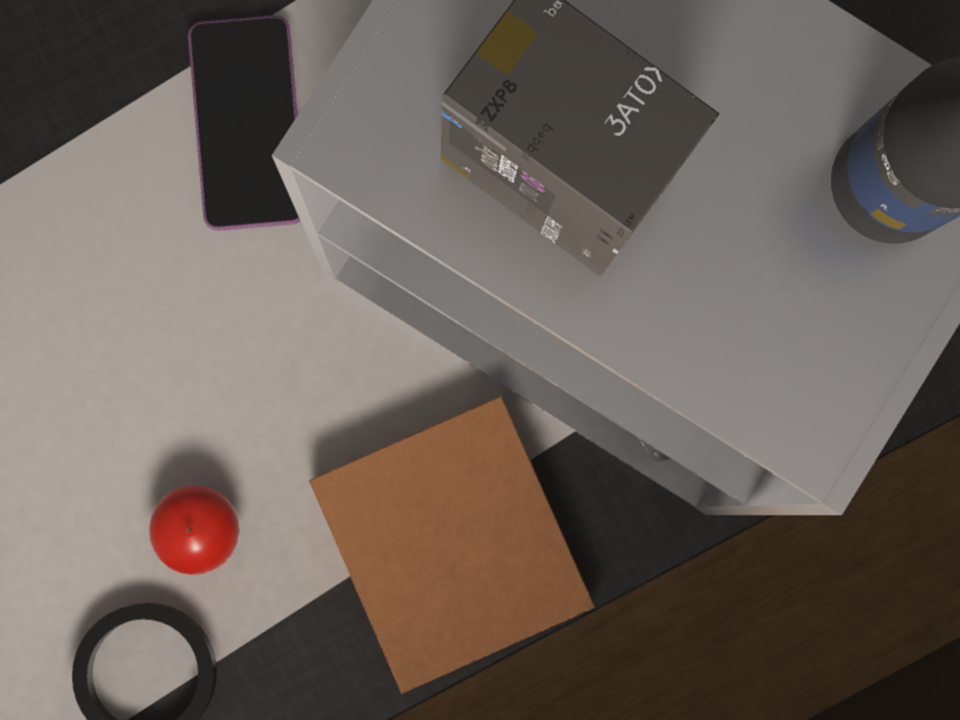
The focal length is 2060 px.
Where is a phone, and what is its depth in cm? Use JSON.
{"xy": [242, 119], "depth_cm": 146.0}
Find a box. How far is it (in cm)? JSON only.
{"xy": [569, 127], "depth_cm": 83.2}
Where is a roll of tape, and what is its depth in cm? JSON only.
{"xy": [143, 612], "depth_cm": 141.7}
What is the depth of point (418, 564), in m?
1.407
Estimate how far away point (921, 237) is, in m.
0.987
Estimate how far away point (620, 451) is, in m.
1.447
